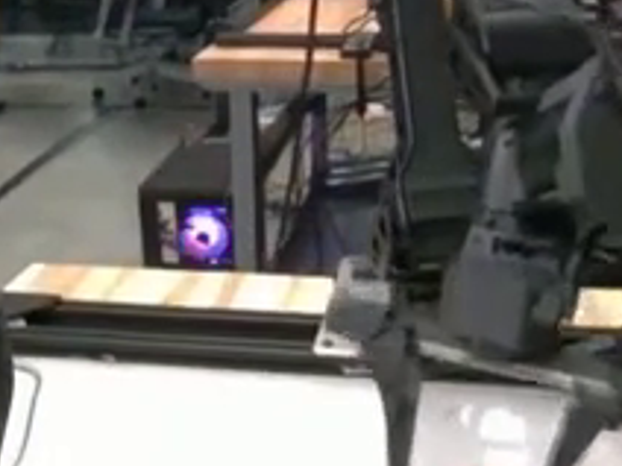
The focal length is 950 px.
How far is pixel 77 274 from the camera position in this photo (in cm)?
90.1

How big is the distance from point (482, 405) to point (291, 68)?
1338 mm

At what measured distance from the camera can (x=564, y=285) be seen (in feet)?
1.47

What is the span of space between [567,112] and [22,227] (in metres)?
3.01

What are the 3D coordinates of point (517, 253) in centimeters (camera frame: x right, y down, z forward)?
(9.7, 0.9, 45.9)

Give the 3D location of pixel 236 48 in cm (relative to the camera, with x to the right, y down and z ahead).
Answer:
(-16.6, -40.2, 204.4)

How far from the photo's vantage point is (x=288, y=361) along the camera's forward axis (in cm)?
74.8

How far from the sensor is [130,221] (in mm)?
3284

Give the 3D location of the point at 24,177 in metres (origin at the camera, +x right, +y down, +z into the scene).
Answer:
(-1.146, -0.224, 3.730)

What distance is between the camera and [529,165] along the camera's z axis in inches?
18.04

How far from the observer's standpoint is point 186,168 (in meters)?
2.40

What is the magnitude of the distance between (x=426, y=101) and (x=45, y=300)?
1.297ft

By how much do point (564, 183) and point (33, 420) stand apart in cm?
42.8

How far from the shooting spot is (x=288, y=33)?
215.3 centimetres

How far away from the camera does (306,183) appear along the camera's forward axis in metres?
2.86

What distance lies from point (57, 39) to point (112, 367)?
14.304 ft

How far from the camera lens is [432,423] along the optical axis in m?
0.68
